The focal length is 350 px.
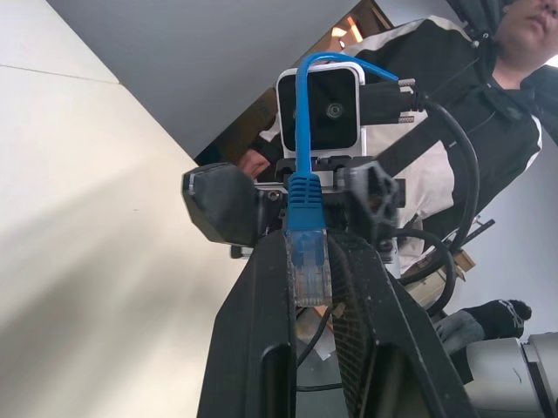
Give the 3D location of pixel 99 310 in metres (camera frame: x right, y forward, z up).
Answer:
(-0.125, 0.238, -0.070)

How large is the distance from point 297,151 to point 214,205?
0.128ft

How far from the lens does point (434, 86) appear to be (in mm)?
809

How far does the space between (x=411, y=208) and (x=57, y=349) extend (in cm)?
77.6

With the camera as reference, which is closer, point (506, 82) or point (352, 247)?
point (352, 247)

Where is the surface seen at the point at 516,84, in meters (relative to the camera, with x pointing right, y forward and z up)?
(0.594, 0.849, 0.317)

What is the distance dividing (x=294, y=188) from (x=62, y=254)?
210mm

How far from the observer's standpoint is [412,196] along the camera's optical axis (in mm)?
818

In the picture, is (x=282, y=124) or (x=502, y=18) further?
(x=502, y=18)

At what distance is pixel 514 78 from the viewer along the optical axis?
844mm

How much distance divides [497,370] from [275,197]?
0.25 meters

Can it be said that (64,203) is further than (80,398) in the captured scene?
Yes

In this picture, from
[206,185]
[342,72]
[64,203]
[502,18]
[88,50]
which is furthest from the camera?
[502,18]

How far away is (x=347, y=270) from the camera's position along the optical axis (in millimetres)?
74

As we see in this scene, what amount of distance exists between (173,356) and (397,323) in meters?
0.24

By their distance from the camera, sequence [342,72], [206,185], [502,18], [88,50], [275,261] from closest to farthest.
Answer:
[275,261] < [206,185] < [342,72] < [88,50] < [502,18]

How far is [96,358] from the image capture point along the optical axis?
0.701ft

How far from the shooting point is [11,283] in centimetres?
20.0

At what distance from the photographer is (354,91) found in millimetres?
174

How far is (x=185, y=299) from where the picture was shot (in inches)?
12.65

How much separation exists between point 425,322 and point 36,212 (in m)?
0.27

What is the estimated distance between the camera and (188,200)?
0.400 ft

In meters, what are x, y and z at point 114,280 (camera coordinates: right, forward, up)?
(-0.128, 0.267, -0.055)
